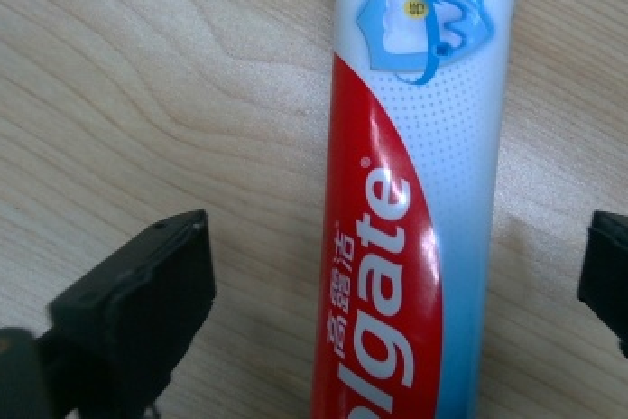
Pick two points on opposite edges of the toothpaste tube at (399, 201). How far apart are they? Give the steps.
Actual span ≈ 3.8 cm
Endpoints: (325, 197), (491, 206)
Span in the image = √((491 - 325)² + (206 - 197)²) = 166 px
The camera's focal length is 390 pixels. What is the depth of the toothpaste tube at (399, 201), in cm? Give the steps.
Depth = focal length × actual span / span in the image = 390 × 3.8 / 166 = 8.9 cm
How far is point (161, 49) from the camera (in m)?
0.115
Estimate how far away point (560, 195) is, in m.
0.115
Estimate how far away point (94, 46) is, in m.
0.115
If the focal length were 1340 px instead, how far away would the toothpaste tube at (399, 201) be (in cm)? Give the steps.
Depth = focal length × actual span / span in the image = 1340 × 3.8 / 166 = 30.7 cm
